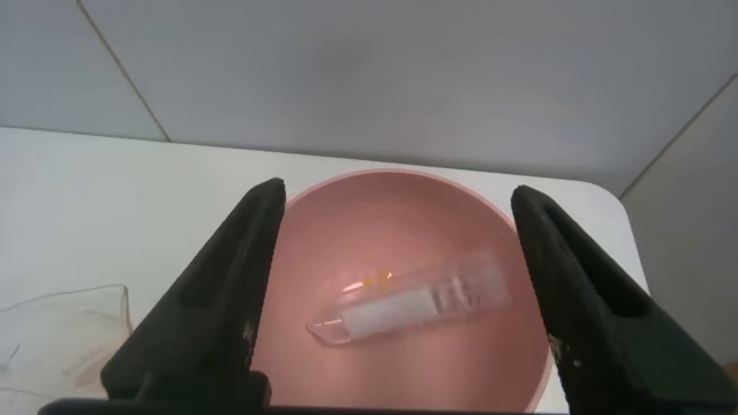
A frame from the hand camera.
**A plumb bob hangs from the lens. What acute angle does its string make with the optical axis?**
34 degrees

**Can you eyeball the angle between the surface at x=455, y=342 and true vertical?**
55 degrees

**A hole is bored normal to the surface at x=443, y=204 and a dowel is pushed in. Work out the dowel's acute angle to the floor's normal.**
69 degrees

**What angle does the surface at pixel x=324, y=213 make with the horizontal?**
65 degrees

